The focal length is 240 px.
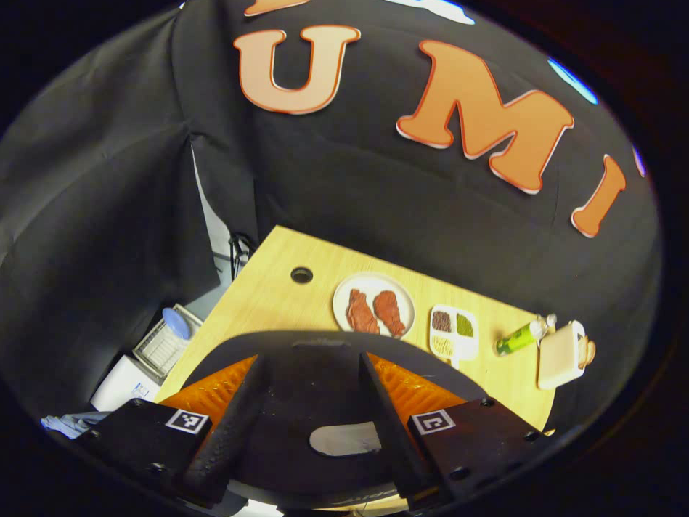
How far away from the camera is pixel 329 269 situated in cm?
59.3

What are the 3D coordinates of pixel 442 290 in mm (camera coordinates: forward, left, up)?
(623, -285, -102)

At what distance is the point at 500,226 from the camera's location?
0.487 meters

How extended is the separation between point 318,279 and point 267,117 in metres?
0.514

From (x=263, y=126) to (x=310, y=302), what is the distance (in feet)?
1.808

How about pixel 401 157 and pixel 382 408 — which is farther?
pixel 401 157

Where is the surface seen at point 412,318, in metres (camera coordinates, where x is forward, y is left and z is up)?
(0.519, -0.163, -0.158)

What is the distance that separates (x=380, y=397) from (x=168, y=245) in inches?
38.01

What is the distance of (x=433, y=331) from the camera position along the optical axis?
1.655 ft

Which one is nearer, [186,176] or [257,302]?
[257,302]

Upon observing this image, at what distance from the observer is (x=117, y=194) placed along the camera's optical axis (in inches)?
15.23

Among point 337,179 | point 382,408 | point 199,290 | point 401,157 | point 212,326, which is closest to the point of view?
point 382,408

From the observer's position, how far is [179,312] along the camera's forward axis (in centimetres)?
91.4

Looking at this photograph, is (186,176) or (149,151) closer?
(149,151)

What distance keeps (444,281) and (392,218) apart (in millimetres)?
282

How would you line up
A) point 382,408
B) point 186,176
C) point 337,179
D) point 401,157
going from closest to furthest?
point 382,408 < point 401,157 < point 337,179 < point 186,176

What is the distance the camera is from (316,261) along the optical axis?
0.603 meters

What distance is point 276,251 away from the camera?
597mm

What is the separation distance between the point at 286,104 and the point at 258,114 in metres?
0.108

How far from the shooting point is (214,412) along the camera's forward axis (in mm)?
65

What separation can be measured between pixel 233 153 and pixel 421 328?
2.727 ft

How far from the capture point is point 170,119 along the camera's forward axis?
1.456ft

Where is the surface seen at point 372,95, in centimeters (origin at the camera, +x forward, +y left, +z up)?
(37.7, -7.5, 39.1)
